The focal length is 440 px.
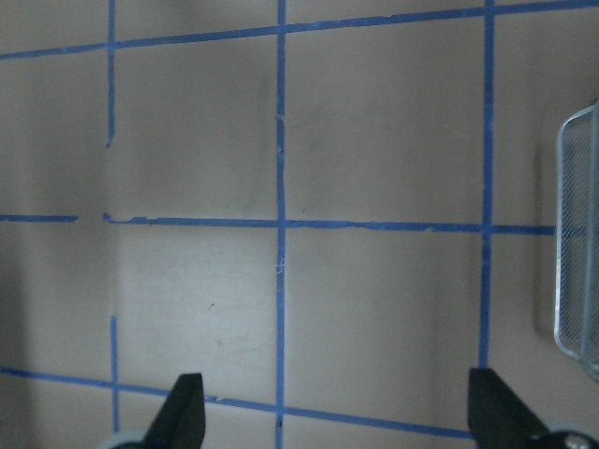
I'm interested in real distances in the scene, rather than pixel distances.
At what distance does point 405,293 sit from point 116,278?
15.47 inches

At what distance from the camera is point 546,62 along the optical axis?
461 mm

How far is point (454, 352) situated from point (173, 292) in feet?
1.190

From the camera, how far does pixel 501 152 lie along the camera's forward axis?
47.6cm

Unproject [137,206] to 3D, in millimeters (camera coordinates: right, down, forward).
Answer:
(-224, -25, 595)

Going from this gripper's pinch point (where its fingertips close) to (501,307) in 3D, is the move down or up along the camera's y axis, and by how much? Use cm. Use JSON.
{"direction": "down", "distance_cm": 3.4}

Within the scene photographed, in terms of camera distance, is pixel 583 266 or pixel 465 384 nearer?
pixel 583 266

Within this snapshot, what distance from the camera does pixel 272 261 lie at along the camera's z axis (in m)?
0.549

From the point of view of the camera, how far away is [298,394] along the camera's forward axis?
0.549m

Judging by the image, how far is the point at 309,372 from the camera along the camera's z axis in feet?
1.784

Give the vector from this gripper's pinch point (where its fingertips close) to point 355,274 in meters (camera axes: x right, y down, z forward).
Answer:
(0.053, 0.003, 0.364)

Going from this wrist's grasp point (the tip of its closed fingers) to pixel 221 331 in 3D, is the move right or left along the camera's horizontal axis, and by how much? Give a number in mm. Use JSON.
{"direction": "left", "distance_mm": 117}

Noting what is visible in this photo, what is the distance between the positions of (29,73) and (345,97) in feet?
1.533

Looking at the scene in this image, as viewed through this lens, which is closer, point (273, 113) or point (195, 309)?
point (273, 113)

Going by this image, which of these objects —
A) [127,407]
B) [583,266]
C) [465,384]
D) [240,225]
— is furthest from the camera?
[127,407]

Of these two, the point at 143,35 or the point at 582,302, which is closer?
the point at 582,302

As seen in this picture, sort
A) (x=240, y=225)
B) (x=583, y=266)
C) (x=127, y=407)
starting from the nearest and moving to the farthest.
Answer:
(x=583, y=266) < (x=240, y=225) < (x=127, y=407)

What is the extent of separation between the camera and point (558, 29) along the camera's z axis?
45.6 cm

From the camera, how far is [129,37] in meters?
0.586

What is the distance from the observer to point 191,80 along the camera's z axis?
566 mm

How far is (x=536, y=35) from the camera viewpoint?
46.2 cm

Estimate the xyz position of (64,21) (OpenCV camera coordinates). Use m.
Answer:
(-0.335, -0.288, 0.611)

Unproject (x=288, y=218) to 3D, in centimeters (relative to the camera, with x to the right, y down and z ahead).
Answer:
(-1.6, -0.8, 54.1)

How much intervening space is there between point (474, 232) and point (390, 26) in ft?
0.832

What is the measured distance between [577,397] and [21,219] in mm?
763

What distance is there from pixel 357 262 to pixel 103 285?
36.0 cm

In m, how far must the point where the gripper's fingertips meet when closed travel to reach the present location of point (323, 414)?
0.422
